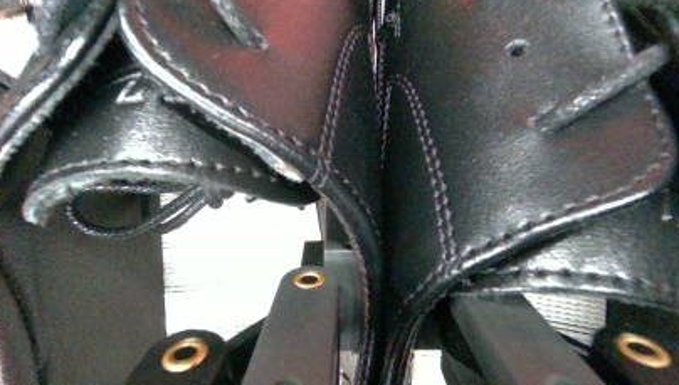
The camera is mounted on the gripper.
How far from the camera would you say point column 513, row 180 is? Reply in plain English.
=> Estimated at 0.066 meters.
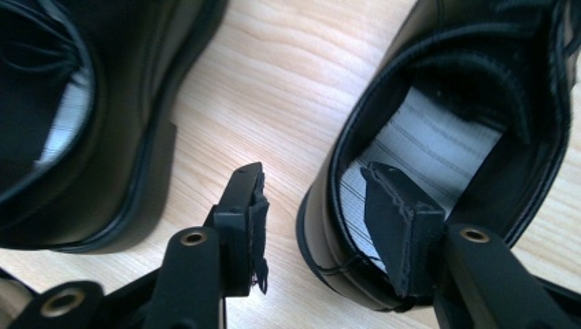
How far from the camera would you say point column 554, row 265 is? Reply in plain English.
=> Estimated at 0.176 meters.
